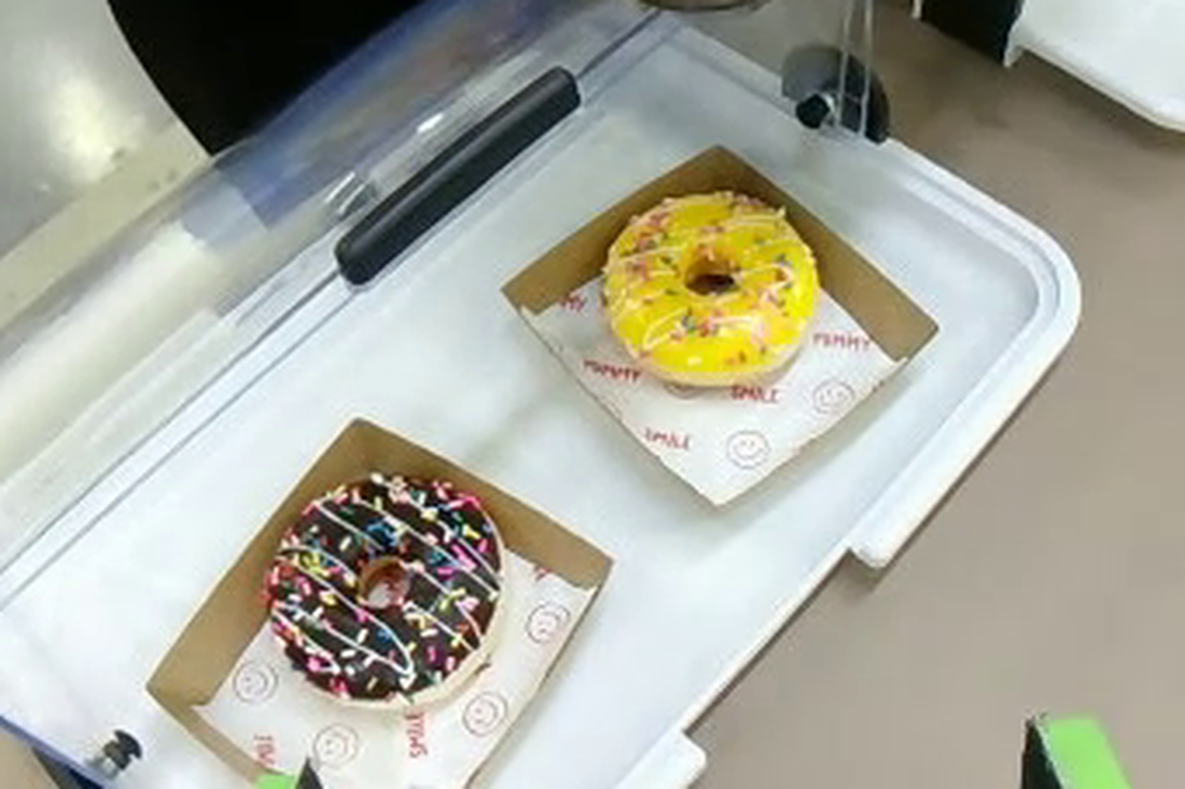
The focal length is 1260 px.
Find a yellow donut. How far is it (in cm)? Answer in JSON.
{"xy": [707, 276], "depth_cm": 54.7}
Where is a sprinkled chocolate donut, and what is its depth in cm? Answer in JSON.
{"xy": [380, 596], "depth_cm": 46.3}
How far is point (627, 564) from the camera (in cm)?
50.2
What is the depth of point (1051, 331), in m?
0.524
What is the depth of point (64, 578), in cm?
51.1
